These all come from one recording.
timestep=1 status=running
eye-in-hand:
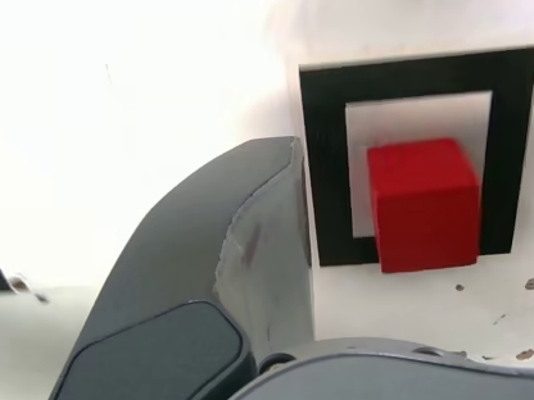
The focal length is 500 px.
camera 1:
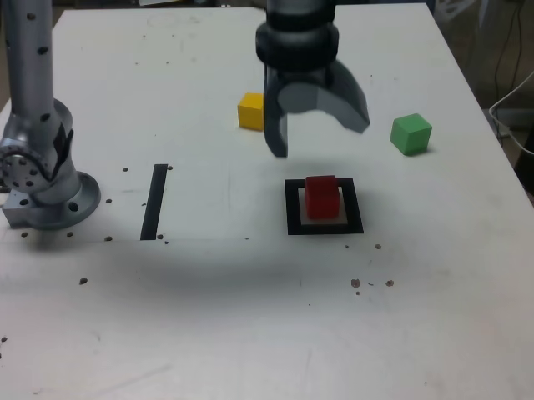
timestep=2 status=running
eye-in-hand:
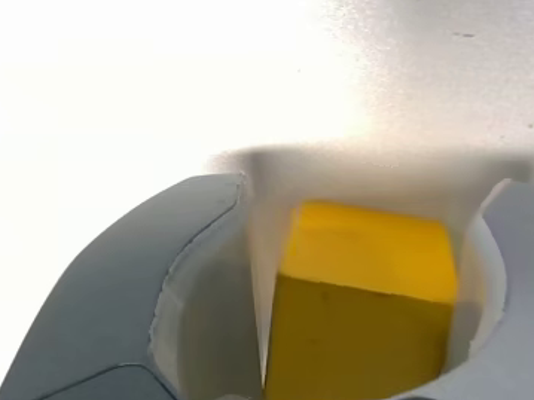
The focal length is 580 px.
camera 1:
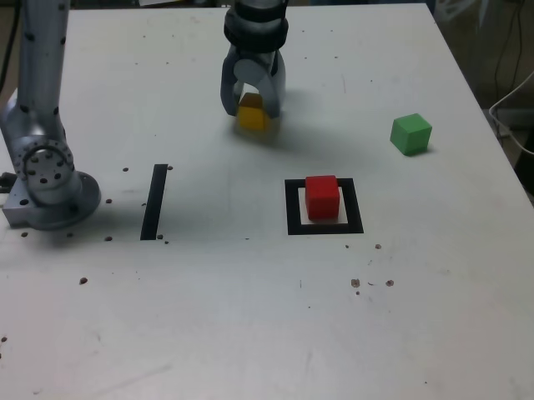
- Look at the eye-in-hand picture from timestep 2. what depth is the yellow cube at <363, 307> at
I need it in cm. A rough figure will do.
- 12 centimetres
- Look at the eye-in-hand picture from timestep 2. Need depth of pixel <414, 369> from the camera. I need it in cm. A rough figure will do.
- 13 centimetres
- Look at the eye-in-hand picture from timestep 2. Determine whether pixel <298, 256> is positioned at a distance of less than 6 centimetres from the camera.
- no
